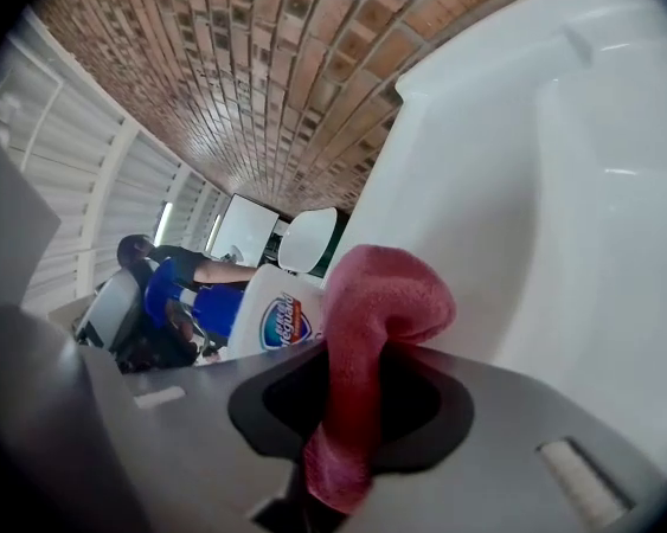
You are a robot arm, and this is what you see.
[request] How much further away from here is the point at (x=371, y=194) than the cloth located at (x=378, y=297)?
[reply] About 13.3 cm.
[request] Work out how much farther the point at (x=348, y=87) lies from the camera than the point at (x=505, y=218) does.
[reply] About 19.3 cm.
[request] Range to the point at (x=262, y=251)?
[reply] About 330.2 cm.
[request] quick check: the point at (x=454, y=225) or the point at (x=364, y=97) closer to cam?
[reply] The point at (x=454, y=225).
